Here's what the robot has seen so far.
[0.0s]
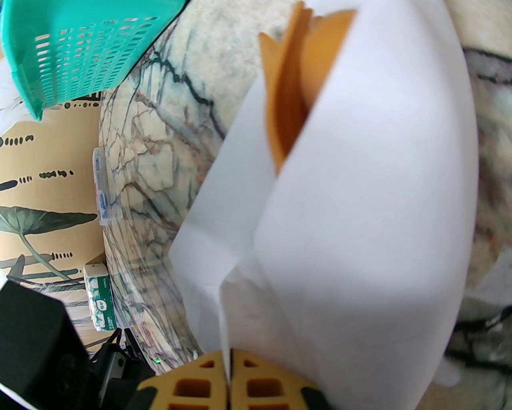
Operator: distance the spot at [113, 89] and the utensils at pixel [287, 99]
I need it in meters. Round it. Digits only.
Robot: 0.34
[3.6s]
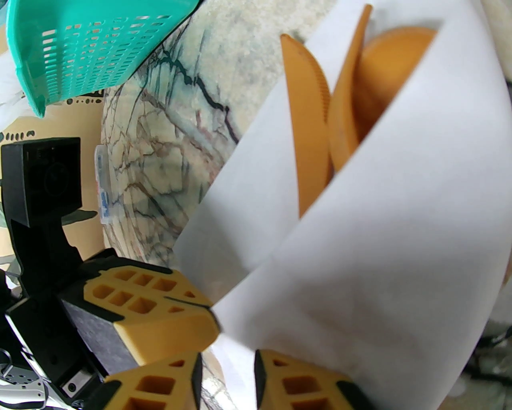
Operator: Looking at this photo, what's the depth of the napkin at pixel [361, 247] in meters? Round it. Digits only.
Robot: 0.05
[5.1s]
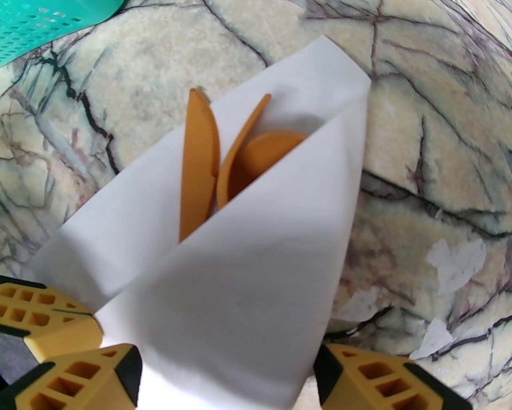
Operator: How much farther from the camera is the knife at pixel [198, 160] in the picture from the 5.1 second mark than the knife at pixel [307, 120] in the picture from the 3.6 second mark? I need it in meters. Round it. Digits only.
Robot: 0.02
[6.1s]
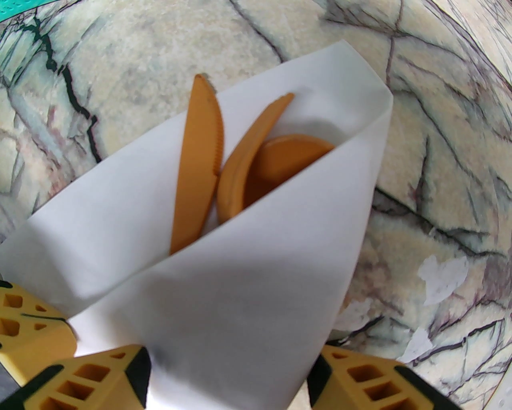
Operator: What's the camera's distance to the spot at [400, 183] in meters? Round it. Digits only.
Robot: 0.09
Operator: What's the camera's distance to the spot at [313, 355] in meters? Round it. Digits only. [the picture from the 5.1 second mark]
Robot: 0.08
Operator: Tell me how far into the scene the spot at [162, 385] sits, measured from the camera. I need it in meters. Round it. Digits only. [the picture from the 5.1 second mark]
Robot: 0.10
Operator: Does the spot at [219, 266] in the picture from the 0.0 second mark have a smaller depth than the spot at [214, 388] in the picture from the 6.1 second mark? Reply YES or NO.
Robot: NO.
